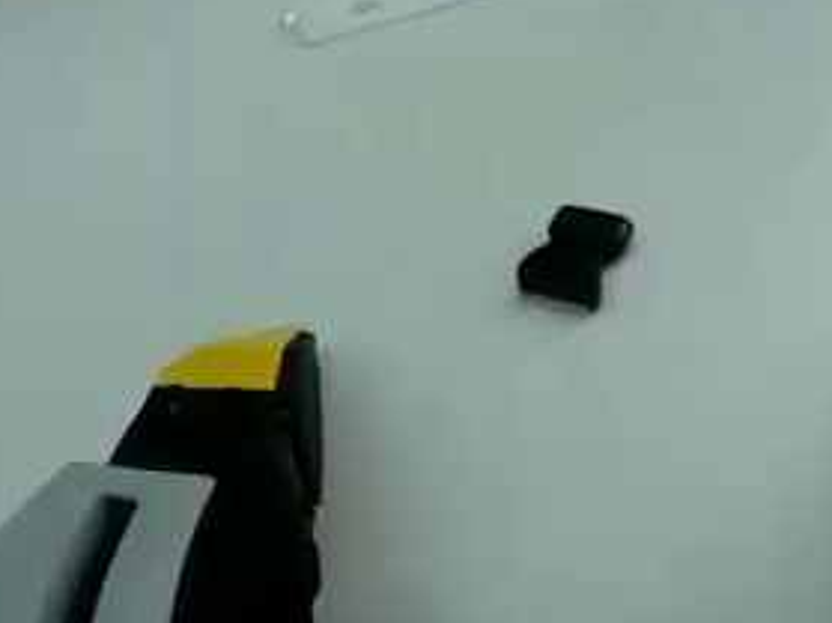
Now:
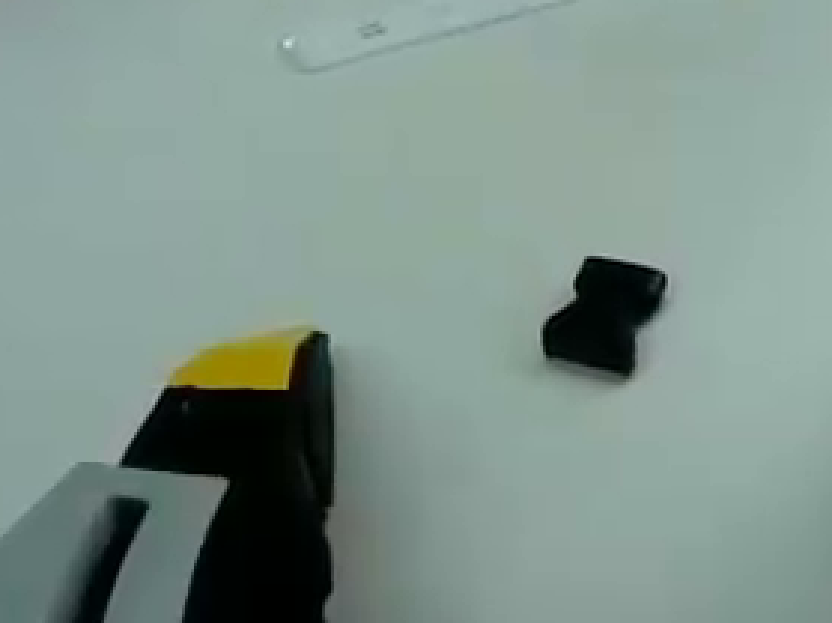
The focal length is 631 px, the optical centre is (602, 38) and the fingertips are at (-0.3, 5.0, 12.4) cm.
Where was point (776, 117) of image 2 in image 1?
[760, 88]
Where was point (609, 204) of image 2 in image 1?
[601, 179]
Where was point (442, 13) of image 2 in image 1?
out of view
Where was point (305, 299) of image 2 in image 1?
[295, 290]
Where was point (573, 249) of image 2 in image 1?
[554, 203]
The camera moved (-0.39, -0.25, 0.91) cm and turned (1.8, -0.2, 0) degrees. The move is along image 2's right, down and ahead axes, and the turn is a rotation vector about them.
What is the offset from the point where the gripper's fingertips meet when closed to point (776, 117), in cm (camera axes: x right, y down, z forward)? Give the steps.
Match in image 1: (760, 88)
Lens distortion: too large to triangulate
Depth by eye ~ 21.2 cm
Right of the camera ~ 6.1 cm
Down from the camera ~ 2.7 cm
From the fingertips = (right, down, depth) - fingertips = (6.1, 2.7, 21.2) - (-0.3, 5.0, 12.4) = (6.4, -2.3, 8.8) cm
Would closing now pinch that exact spot? no
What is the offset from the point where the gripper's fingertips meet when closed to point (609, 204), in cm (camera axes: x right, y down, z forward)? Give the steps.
Match in image 1: (601, 179)
Lens distortion: too large to triangulate
Depth by eye ~ 16.9 cm
Right of the camera = (x - centre x) * depth / focal length = (609 - 602) * 16.9 / 631 = 0.2 cm
Down from the camera = (y - centre y) * depth / focal length = (204 - 38) * 16.9 / 631 = 4.4 cm
From the fingertips = (right, down, depth) - fingertips = (0.2, 4.4, 16.9) - (-0.3, 5.0, 12.4) = (0.5, -0.6, 4.5) cm
Would closing now pinch that exact spot? no
